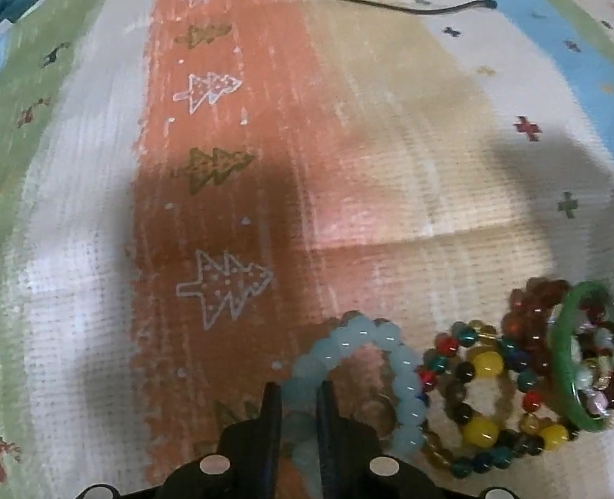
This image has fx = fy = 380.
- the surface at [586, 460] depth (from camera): 122 millimeters.
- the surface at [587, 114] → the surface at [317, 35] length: 209 millimeters.
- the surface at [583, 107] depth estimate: 219 millimeters.
